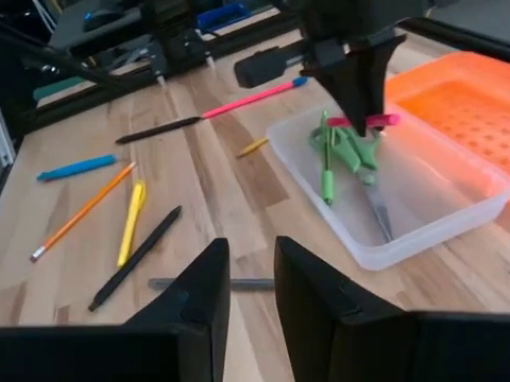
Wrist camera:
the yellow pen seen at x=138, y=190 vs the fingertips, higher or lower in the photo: Higher
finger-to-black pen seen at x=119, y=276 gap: 270 mm
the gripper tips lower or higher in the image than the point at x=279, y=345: Higher
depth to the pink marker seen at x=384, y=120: 283 mm
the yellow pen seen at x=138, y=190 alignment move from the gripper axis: Left by 110 mm, then down by 97 mm
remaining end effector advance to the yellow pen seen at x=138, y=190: 317 mm
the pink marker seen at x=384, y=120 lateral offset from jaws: Right by 128 mm
